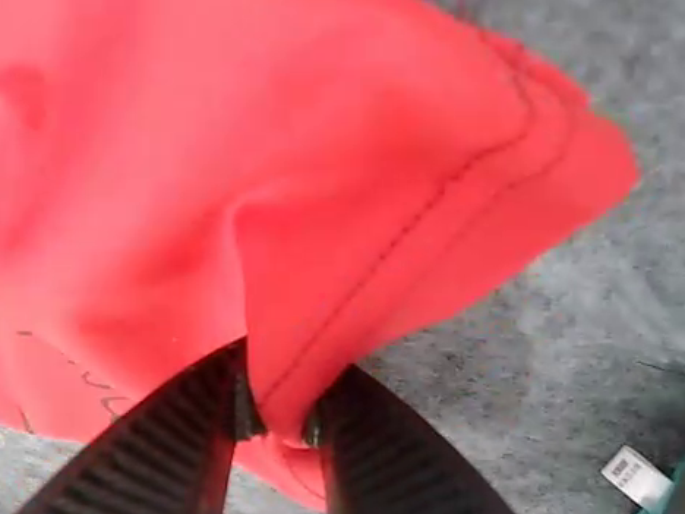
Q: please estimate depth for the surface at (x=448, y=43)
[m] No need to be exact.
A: 0.11
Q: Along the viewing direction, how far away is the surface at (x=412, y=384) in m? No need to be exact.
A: 0.18
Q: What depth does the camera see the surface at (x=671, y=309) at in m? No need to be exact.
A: 0.15
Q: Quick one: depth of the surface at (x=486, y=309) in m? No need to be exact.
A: 0.16
